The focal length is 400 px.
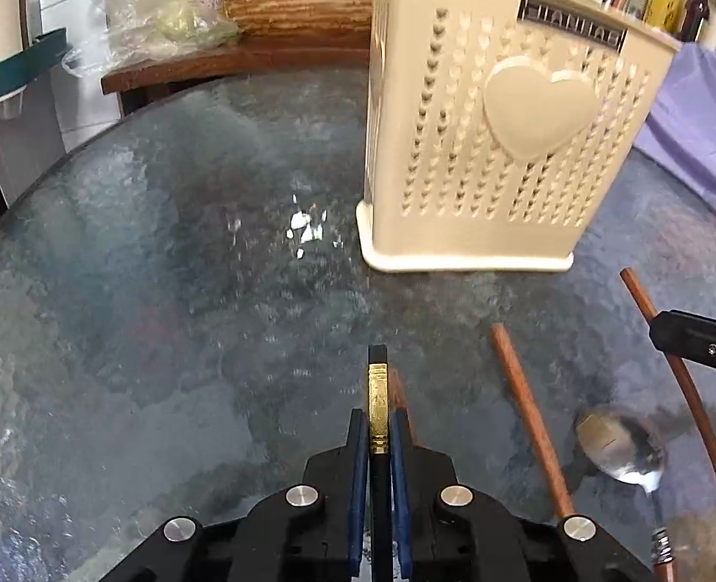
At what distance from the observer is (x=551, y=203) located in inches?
7.41

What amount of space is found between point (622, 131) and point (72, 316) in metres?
0.304

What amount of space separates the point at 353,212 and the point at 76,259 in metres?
0.187

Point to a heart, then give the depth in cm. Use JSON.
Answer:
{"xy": [502, 127], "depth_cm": 15.2}

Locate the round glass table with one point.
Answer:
[123,283]

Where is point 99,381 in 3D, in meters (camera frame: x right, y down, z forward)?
(-0.123, 0.040, 0.155)

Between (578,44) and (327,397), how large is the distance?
18.2 cm

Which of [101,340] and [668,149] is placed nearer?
[101,340]

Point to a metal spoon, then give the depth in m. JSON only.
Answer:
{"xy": [622, 451], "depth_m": 0.130}

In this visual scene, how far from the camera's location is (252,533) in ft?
0.215

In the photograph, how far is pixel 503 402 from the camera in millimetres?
162

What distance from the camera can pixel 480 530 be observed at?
64 mm

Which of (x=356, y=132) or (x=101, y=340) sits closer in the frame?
(x=101, y=340)

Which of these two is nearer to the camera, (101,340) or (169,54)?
(101,340)

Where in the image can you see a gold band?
(377,399)

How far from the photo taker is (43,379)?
5.96 inches

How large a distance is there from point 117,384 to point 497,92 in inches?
8.18

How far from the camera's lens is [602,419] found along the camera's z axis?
0.149 metres

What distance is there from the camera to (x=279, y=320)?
188 mm

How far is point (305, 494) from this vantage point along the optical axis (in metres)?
0.078

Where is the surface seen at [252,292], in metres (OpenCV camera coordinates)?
(-0.054, 0.001, 0.198)
